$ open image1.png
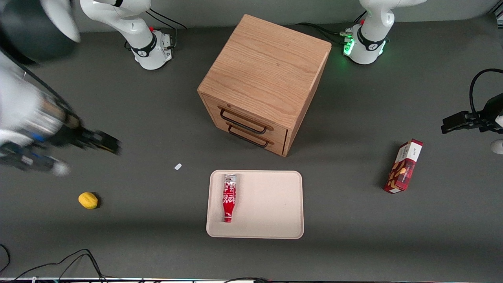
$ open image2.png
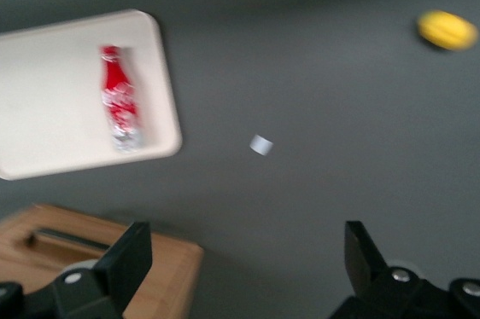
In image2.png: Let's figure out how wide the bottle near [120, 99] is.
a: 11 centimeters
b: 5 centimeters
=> b
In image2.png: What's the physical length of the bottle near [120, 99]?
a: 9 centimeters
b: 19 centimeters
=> b
